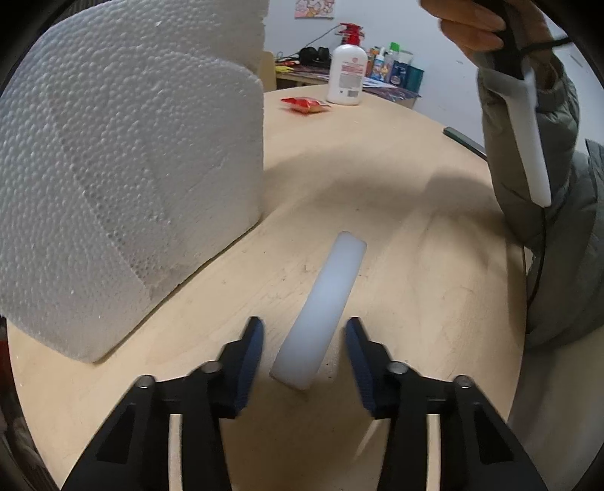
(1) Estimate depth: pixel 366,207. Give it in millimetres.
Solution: Maybe 199 millimetres.
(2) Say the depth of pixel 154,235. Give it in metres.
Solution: 0.109 metres, roughly.
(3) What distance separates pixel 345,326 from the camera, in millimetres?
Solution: It's 128 millimetres away.
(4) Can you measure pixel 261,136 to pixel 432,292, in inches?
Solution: 6.4 inches or so.
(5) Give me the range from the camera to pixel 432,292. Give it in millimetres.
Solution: About 152 millimetres from the camera.
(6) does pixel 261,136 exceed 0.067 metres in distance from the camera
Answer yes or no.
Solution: Yes.
